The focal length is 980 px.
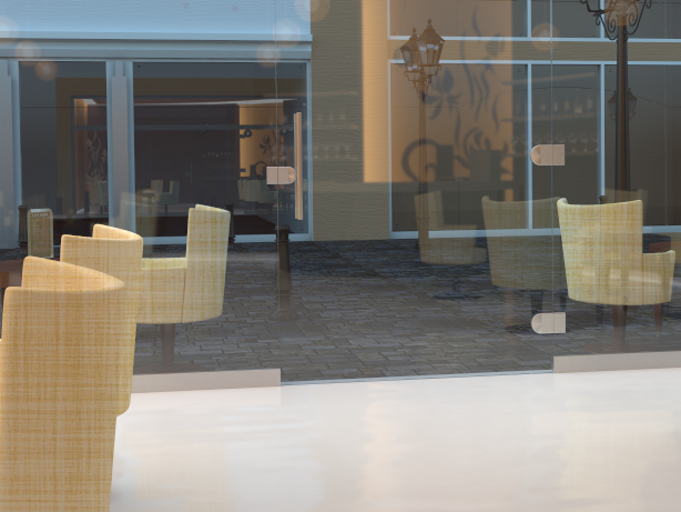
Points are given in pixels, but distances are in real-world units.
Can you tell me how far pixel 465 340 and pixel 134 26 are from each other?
261 centimetres

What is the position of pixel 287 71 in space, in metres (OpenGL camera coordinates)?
(-0.30, 1.04, -5.52)

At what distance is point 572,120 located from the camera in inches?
230

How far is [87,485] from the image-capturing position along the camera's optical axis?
196cm

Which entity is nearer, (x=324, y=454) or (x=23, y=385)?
(x=23, y=385)

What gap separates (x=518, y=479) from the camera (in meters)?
3.93

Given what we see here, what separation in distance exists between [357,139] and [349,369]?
1.32 metres

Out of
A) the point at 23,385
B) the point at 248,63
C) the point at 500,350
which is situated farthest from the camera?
the point at 500,350

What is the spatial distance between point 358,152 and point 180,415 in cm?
178

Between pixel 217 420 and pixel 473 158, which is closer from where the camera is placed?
pixel 217 420

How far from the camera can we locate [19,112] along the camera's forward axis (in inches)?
208

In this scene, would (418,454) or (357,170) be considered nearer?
(418,454)

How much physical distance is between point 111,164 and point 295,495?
2.42 m

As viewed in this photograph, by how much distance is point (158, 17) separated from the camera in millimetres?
5366

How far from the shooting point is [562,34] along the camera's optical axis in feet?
19.0

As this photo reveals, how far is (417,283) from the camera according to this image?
575 centimetres

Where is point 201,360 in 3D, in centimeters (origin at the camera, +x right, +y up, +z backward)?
(-78, -58, -557)

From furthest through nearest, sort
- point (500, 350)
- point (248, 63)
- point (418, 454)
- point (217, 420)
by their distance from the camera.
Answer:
point (500, 350) > point (248, 63) > point (217, 420) > point (418, 454)

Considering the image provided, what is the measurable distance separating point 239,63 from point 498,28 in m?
1.54

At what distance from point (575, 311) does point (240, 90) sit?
2380 mm

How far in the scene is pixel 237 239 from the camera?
554 centimetres

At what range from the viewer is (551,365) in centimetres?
594

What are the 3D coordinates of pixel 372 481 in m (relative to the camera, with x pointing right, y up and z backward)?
(0.12, -0.88, -3.92)
